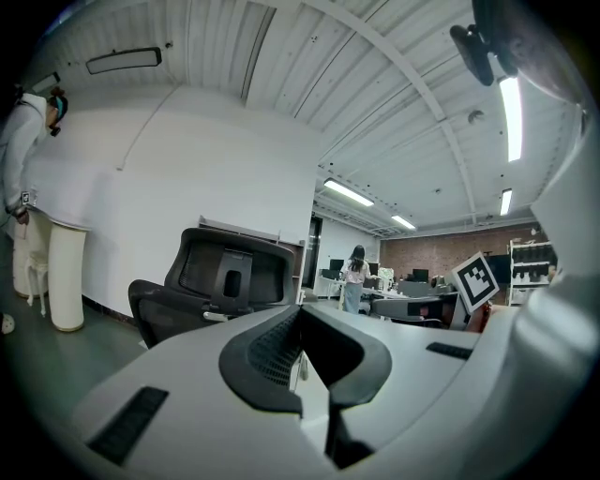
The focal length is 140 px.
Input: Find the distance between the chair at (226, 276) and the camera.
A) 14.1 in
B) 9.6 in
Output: B
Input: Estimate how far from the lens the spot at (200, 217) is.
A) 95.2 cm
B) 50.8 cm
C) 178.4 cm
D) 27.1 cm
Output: A
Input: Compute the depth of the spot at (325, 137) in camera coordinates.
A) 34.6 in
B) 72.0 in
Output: B
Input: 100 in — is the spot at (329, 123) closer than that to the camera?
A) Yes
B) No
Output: A
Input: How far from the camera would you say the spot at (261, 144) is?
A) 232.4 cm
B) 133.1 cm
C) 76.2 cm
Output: B
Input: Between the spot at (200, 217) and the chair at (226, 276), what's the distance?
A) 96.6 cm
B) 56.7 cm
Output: A
